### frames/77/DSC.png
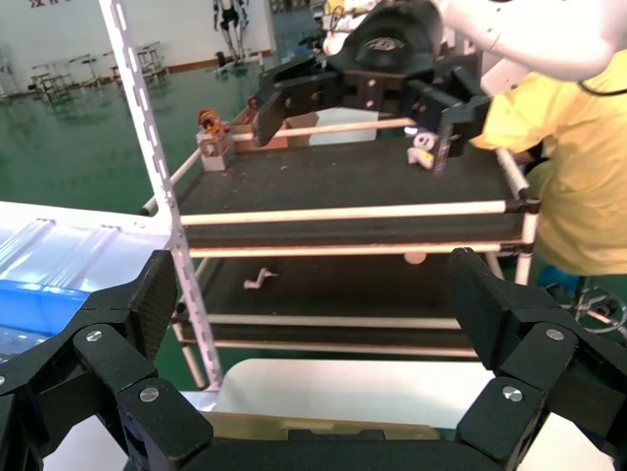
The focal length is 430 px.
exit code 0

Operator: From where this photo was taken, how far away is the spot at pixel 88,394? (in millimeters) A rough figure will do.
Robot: 100 millimetres.
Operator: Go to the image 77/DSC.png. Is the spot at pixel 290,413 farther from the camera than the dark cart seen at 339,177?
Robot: No.
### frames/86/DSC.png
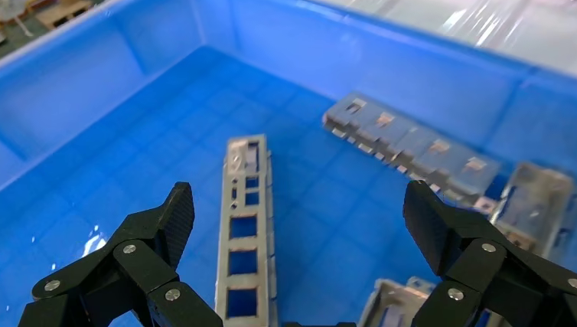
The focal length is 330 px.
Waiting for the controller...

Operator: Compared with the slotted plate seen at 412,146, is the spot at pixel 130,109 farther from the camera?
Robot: Yes.
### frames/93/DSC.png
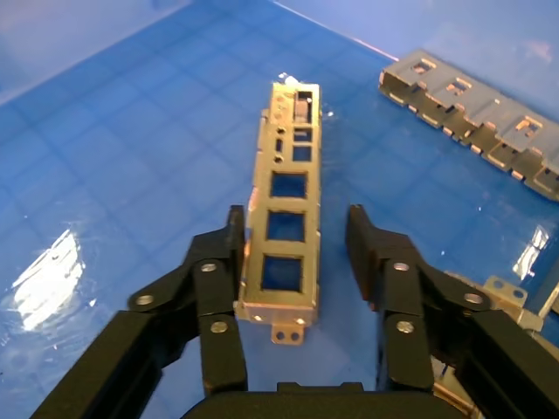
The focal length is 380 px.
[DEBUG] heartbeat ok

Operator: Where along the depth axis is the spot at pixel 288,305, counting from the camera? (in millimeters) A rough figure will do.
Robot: 141 millimetres.
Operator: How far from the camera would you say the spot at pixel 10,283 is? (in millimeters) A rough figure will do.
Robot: 174 millimetres.
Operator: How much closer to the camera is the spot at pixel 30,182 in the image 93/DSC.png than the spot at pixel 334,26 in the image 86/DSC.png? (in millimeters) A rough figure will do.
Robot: 35 millimetres.
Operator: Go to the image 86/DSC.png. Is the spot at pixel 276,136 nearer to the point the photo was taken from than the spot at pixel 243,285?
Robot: No.
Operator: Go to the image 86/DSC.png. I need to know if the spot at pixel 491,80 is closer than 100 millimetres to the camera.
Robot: No.
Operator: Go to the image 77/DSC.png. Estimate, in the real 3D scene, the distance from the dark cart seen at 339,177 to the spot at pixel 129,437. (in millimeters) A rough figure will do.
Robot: 1399 millimetres.
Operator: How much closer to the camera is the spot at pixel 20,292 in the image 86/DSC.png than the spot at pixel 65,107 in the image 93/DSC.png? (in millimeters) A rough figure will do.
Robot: 35 millimetres.
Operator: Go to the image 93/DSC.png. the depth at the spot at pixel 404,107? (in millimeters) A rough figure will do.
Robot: 222 millimetres.
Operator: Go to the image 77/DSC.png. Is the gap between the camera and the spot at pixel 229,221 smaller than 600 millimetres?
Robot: No.
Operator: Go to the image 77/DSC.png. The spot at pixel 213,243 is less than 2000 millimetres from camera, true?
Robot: Yes.
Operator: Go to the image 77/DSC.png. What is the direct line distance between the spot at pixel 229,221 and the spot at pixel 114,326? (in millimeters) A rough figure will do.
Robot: 1107 millimetres.
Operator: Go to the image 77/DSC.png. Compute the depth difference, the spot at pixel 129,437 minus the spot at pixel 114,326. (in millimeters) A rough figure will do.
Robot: -25 millimetres.
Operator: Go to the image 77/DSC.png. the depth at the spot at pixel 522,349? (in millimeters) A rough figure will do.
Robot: 101 millimetres.
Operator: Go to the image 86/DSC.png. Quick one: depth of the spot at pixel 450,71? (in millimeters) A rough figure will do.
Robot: 210 millimetres.
